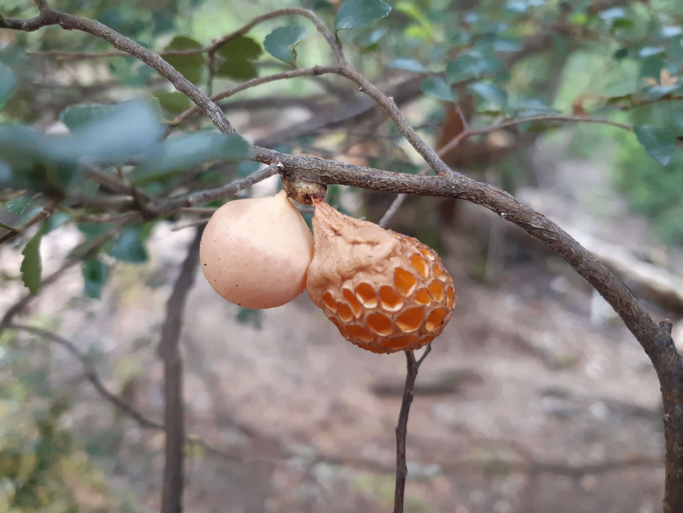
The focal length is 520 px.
Which lies at the greater depth: the orange honeycomb-pitted fungus or the green leaf at <188, 154>? Answer in a sentence. -> Of the orange honeycomb-pitted fungus and the green leaf at <188, 154>, the one sitting further away is the orange honeycomb-pitted fungus.
Please estimate how far the orange honeycomb-pitted fungus at <377, 283> lies from the smooth fungal sphere at <257, 251>. Report lengths in mm. Roughly is fine. Answer in a sentence. -> Measured in 3D, the distance from the orange honeycomb-pitted fungus at <377, 283> to the smooth fungal sphere at <257, 251> is 25 millimetres.
camera to the smooth fungal sphere distance pls
Report lengths in mm. Roughly is fine. Answer in a sentence. -> The z-distance from the camera to the smooth fungal sphere is 106 millimetres.
the depth at the point at <402, 316> (mm)? Roughly is fine. Answer in a sentence. -> From the lens, the point at <402, 316> is about 107 millimetres away.
Find the depth of the point at <674, 374>. Report lengths in mm. Roughly is fine. Answer in a sentence. -> The depth of the point at <674, 374> is 119 millimetres.
